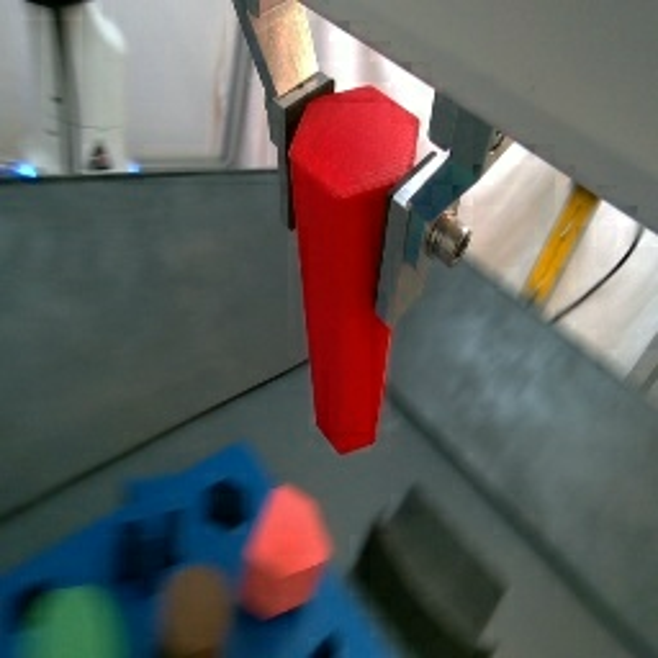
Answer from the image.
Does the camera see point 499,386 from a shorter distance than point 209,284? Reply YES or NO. NO
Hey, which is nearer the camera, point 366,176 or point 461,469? Point 366,176
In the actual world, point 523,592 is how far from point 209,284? About 17.6 in
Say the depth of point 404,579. About 13.8 in
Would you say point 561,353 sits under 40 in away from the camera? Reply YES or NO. YES
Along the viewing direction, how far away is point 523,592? About 17.7 in
